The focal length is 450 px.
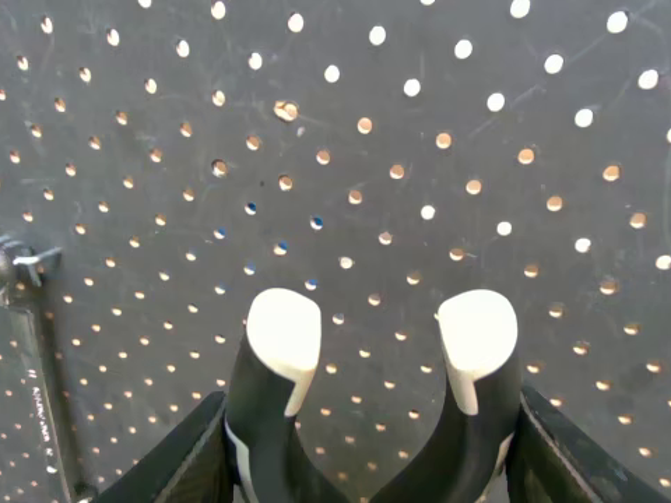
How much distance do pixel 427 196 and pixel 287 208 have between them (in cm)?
5.1

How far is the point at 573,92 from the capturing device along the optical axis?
126mm

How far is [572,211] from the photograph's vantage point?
141 mm

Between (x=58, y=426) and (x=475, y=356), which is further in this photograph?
(x=58, y=426)

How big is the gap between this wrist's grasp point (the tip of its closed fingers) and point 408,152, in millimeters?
87

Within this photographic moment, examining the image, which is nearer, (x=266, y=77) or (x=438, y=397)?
(x=266, y=77)

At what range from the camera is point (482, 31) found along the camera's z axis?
12.7 cm

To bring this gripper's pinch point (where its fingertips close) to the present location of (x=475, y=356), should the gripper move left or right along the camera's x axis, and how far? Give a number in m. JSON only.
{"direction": "right", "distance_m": 0.019}

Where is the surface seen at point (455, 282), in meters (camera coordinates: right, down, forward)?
(0.044, 0.011, 0.162)

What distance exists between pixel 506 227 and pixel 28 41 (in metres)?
0.185

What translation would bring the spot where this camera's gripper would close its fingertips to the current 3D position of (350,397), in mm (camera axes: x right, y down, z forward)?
(2, 29, 105)

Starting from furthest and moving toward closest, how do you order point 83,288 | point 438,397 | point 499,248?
point 83,288, point 438,397, point 499,248

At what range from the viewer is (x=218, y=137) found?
16.3cm

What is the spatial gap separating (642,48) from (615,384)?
0.117 metres

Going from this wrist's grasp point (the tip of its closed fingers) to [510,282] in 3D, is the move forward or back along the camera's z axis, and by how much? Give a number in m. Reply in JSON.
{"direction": "forward", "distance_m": 0.061}

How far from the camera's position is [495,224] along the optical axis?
150 millimetres

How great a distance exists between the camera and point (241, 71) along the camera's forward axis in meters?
0.151

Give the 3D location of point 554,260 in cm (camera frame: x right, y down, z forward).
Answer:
(7.4, 0.3, 14.9)

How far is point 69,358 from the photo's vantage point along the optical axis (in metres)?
0.241

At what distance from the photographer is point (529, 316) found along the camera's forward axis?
0.161m

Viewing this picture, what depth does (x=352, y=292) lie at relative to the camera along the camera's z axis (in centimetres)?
17.7

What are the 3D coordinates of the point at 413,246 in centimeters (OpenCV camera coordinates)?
(2.8, -0.2, 16.1)

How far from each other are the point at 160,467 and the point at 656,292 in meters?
0.154

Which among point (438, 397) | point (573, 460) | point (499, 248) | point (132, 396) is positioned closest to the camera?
point (573, 460)

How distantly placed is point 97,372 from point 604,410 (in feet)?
0.783

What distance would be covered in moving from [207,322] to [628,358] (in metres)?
0.169
